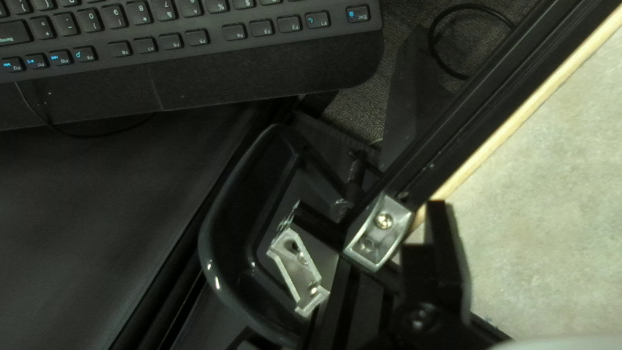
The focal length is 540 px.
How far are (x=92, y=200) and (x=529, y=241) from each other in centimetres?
62.1

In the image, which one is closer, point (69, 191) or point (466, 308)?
point (466, 308)

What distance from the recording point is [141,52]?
41.9 cm

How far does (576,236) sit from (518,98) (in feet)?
0.252

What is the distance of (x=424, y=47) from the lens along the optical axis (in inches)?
40.99

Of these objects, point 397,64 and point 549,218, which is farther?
point 397,64

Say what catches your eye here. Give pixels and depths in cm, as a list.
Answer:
- keyboard [135,1]: 40.3 cm

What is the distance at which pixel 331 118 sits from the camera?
1.215 meters

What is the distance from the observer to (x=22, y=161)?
0.747 m

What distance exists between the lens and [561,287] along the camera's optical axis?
26.3cm

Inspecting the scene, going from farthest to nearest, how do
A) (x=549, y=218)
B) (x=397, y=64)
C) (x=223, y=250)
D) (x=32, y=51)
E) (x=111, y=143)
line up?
(x=397, y=64)
(x=111, y=143)
(x=32, y=51)
(x=223, y=250)
(x=549, y=218)

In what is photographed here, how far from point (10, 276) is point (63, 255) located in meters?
0.058

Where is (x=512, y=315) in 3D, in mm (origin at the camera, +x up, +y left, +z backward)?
(-75, -108, -278)

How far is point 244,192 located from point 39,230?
17.78 inches

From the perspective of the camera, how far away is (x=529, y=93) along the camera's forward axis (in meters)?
0.222

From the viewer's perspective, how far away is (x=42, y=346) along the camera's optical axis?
56.9cm

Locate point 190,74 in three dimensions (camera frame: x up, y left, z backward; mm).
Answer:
(77, 91, -437)

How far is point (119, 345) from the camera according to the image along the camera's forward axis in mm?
589
